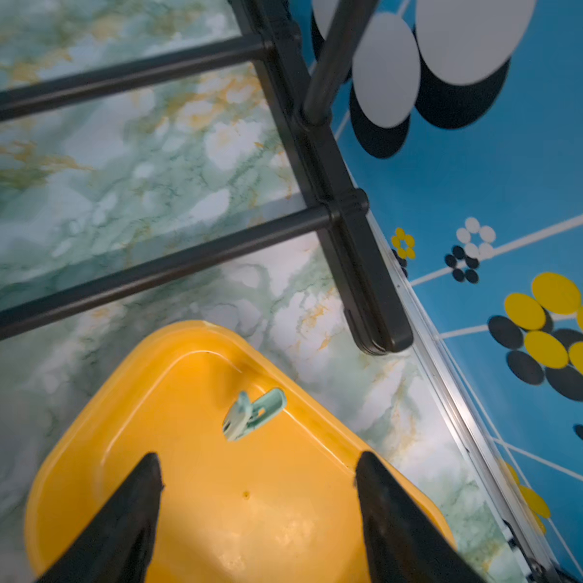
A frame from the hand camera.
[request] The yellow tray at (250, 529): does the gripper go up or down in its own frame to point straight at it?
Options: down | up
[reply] down
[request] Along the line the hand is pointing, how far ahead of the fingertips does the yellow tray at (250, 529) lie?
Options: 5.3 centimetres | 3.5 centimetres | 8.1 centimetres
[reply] 8.1 centimetres
